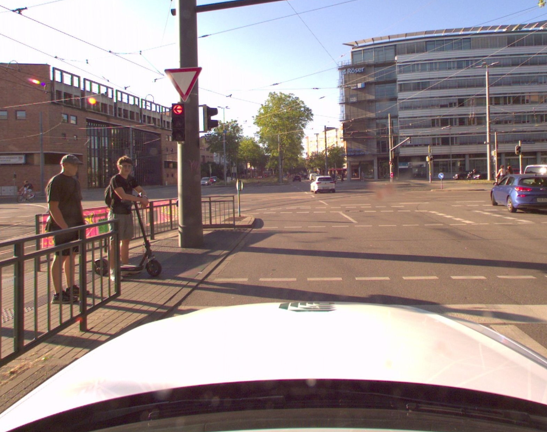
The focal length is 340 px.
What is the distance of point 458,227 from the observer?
9.23 metres

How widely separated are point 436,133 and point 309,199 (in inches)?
1761

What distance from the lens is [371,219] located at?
1146 cm

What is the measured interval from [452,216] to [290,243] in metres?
6.80

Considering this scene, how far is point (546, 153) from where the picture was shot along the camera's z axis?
5373 centimetres

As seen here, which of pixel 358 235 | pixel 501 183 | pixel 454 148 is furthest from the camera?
pixel 454 148

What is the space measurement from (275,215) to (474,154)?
55979 millimetres

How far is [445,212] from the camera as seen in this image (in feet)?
41.8

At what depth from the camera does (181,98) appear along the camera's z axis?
745 centimetres

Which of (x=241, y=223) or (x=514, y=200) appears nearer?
(x=241, y=223)

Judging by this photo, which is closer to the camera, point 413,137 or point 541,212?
point 541,212

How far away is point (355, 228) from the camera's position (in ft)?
31.5

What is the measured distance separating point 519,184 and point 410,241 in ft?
24.5

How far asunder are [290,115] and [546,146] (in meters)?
45.2

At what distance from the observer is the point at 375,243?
755 cm

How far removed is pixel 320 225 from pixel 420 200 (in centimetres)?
989

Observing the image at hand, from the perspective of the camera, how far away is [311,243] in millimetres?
7824

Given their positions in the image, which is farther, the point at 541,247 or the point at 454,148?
the point at 454,148

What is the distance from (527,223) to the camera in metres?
9.32

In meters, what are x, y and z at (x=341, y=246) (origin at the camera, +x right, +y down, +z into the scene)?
(1.48, 0.64, 7.26)

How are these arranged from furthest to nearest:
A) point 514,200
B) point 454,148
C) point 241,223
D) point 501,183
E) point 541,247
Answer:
point 454,148, point 501,183, point 514,200, point 241,223, point 541,247

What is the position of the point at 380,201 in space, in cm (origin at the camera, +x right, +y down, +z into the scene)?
(587, -79, 1798)

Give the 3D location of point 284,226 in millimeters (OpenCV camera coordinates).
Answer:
(392, 290, 10440)
